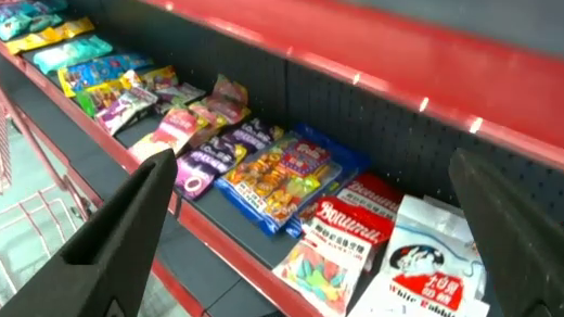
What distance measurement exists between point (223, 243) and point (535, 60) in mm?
519

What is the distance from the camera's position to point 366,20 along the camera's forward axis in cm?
20.0

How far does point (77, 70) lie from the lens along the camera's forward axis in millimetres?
973

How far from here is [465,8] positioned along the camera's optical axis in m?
0.179

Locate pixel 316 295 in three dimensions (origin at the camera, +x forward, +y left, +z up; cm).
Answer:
(49.5, -4.8, -19.4)

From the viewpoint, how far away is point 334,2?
0.213 m

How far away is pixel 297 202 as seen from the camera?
0.602m

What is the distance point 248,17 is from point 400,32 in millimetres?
113

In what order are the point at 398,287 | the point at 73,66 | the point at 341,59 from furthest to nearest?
the point at 73,66
the point at 398,287
the point at 341,59

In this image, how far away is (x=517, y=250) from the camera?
0.288 ft

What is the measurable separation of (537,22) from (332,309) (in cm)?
42.1

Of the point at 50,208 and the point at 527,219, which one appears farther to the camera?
the point at 50,208

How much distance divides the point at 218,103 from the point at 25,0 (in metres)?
1.170

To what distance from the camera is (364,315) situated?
47.1 cm

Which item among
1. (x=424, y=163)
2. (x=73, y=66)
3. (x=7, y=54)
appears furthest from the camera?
(x=7, y=54)

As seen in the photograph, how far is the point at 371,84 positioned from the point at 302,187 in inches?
16.93

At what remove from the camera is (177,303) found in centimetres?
102.3

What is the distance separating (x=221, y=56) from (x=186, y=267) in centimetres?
57.9

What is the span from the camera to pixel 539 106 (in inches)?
6.15

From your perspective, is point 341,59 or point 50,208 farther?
point 50,208

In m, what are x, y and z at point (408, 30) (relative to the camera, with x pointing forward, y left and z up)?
(0.187, -0.065, 0.065)

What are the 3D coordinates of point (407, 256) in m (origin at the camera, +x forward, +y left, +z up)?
(0.494, -0.176, -0.138)
